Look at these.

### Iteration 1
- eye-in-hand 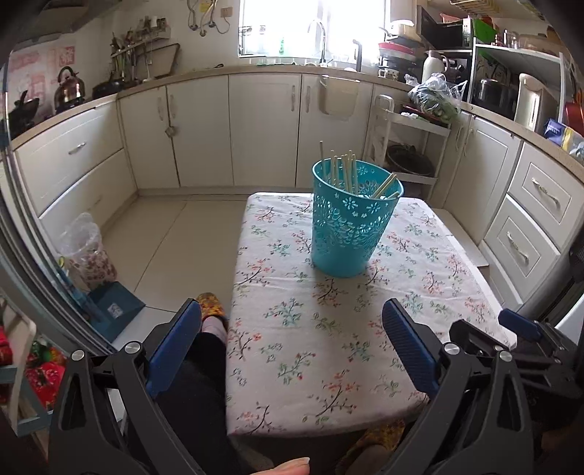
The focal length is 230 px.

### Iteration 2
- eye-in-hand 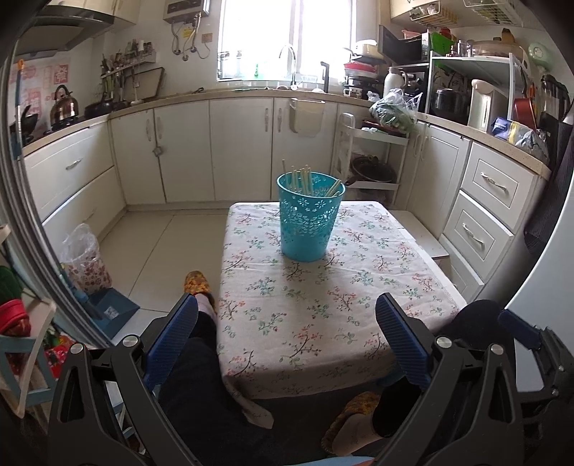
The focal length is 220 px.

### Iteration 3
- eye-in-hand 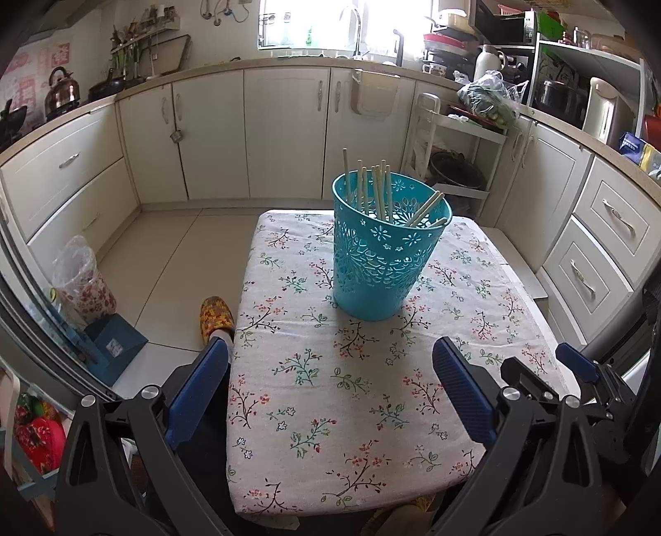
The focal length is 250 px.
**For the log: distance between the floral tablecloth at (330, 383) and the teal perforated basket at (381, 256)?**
14.8 cm

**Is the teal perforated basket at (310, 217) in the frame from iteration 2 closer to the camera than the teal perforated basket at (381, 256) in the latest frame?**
No

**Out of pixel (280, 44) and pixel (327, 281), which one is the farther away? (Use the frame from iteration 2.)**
Pixel (280, 44)

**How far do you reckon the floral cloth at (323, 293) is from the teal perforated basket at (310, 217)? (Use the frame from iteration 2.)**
14.3 cm

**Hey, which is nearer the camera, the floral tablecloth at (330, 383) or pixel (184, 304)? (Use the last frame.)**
The floral tablecloth at (330, 383)

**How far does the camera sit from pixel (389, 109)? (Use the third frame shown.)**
86.1 cm

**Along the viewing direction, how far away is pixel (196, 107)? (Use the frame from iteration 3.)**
88.5 cm

